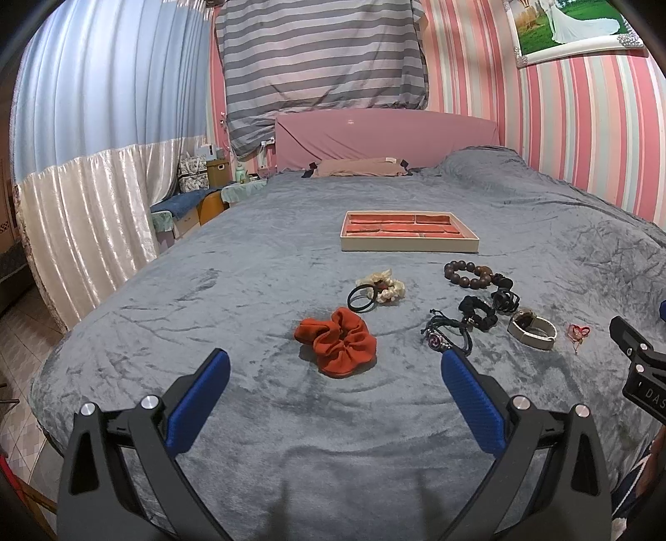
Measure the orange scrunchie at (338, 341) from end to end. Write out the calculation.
True span ≈ 6.9 cm
Opposite edges: (323, 320), (357, 371)
Apparent span = sqrt((357 - 323)^2 + (371 - 320)^2) = 61 px
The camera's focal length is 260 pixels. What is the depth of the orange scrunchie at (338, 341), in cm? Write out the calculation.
Depth = focal length * true span / apparent span = 260 * 6.9 / 61 = 29.4 cm
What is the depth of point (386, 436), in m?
0.20
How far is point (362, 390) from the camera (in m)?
0.25
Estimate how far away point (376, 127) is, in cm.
185.5
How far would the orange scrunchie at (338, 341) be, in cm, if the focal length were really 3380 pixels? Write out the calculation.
Depth = focal length * true span / apparent span = 3380 * 6.9 / 61 = 382.3 cm
